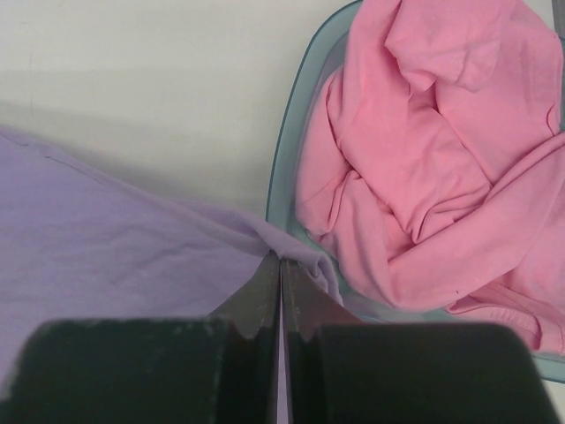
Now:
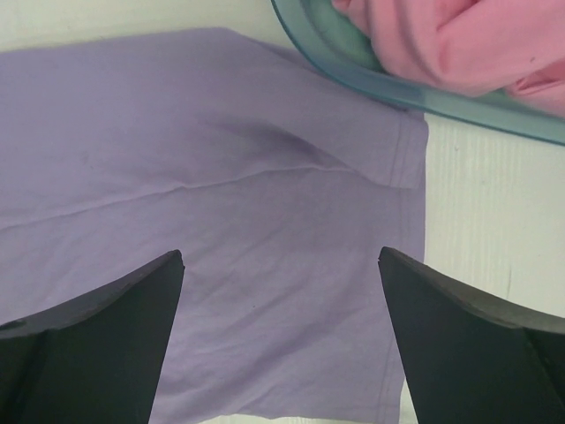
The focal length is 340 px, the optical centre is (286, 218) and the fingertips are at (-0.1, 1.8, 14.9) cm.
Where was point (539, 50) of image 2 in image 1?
[460, 286]
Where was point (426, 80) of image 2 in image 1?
[384, 303]
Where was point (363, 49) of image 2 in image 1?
[333, 270]
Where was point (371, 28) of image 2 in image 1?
[339, 256]
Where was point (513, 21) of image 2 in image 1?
[440, 264]
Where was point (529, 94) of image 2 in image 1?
[459, 314]
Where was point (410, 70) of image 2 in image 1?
[370, 292]
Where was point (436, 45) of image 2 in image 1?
[388, 275]
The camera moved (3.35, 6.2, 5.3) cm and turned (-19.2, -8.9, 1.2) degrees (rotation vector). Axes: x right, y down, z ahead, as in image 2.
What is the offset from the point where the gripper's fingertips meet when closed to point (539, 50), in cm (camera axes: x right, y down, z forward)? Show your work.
Match in image 1: (460, 286)
Lens distortion: small
With the camera's turn undone = (460, 286) rotated by (19.2, 8.9, -1.2) degrees = (532, 167)
Parallax in y = 167 - 50 = 117 px
Pixels from centre = 167 - 218 = -51 px
Depth = (focal length * move down - pixels from centre * move ahead) / parallax = (340 * 6.2 - (-51) * 5.3) / 117 = (2108 - (-270.3)) / 117 = 2378.3 / 117 = 20.3 cm
Right of the camera ≈ 15.4 cm
Down from the camera ≈ -10.2 cm
From the fingertips = (right, down, depth) - fingertips = (15.4, -10.2, 20.3) - (-0.1, 1.8, 14.9) = (15.5, -12.0, 5.4) cm
If I closed now, would that point be between the fingertips? no
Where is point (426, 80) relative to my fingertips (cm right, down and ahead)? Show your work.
Match in image 1: (384, 303)
Lens distortion: small
With the camera's turn undone = (384, 303) rotated by (19.2, 8.9, -1.2) degrees = (442, 186)
Parallax in y = 186 - 80 = 106 px
Pixels from centre = 186 - 218 = -32 px
Depth = (focal length * move down - pixels from centre * move ahead) / parallax = (340 * 6.2 - (-32) * 5.3) / 106 = (2108 - (-169.6)) / 106 = 2277.6 / 106 = 21.5 cm
Right of the camera ≈ 9.0 cm
Down from the camera ≈ -8.9 cm
From the fingertips = (right, down, depth) - fingertips = (9.0, -8.9, 21.5) - (-0.1, 1.8, 14.9) = (9.1, -10.7, 6.6) cm
If I closed now, would that point be between the fingertips? no
